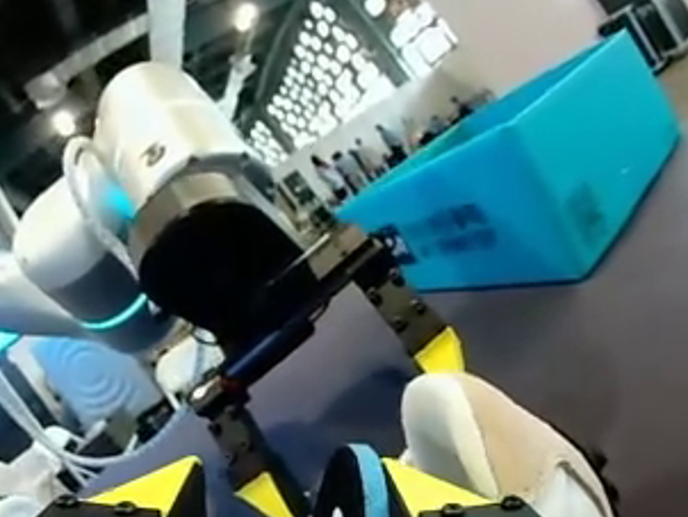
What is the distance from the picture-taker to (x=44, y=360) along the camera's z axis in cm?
273.1

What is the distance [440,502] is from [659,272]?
298mm

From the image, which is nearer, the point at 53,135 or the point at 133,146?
the point at 133,146

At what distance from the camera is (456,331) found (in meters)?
0.440

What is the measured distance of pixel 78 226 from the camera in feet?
1.024

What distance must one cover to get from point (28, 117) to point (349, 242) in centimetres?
748.5

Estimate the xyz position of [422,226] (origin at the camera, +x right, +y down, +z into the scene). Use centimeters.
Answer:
(8.5, -3.5, 51.3)

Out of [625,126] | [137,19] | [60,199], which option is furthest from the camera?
[137,19]

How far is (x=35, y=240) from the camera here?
31.3 cm

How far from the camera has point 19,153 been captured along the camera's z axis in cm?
575.6

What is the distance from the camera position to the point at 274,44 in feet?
25.264

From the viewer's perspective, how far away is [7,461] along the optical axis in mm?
3452

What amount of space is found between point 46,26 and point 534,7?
5.993m

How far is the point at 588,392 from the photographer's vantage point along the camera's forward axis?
0.808ft

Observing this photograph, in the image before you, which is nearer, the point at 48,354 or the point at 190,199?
the point at 190,199

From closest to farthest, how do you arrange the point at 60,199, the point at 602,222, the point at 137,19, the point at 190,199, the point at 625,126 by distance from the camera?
1. the point at 190,199
2. the point at 60,199
3. the point at 602,222
4. the point at 625,126
5. the point at 137,19

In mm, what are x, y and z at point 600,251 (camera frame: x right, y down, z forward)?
(220, -9, 370)

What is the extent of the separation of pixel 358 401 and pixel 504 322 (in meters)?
0.152

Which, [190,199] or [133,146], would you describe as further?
[133,146]

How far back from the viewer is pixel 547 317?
35.2cm

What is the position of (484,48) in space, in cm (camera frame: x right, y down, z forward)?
(188.0, -274.2, 569.8)

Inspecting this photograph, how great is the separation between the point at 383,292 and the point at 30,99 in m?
7.206

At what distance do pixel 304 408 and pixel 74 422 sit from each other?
128.39 inches
